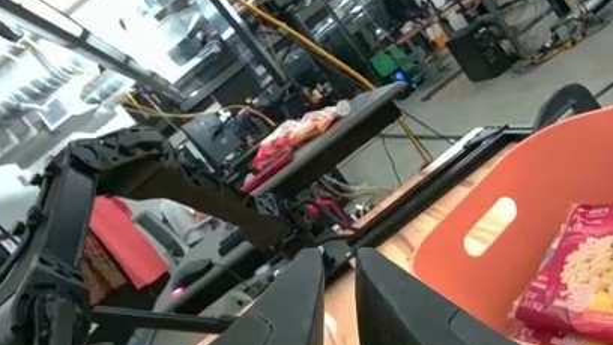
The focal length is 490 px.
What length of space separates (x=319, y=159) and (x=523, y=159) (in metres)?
0.648

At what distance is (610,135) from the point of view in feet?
1.151

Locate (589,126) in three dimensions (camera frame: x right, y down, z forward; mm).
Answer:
(209, -34, 361)

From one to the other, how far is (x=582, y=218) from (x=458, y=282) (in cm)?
10.5

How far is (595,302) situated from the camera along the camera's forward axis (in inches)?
12.30

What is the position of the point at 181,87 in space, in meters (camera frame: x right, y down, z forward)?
(-1.220, -0.821, 4.718)

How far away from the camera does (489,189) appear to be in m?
0.394

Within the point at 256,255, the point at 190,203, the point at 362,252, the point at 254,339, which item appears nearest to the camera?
the point at 254,339

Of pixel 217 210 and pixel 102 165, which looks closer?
pixel 102 165

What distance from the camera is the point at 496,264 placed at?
1.264 feet

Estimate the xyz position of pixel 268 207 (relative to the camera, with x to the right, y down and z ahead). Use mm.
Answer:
(-57, 53, 722)

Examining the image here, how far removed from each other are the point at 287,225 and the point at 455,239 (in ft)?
1.289

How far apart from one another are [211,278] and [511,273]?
634 millimetres

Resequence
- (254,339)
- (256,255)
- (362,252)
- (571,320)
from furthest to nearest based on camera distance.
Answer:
(256,255) > (571,320) > (362,252) > (254,339)

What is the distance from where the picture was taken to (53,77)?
4.234 meters

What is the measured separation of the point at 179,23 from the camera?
15.474 ft

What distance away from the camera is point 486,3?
167.76 inches

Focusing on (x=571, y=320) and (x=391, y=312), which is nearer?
(x=391, y=312)

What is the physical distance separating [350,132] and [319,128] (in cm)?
11.3

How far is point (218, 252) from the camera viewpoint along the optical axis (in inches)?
38.19

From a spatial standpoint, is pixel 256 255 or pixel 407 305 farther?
pixel 256 255

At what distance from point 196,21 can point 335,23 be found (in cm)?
137.8

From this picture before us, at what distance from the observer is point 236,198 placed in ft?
2.141
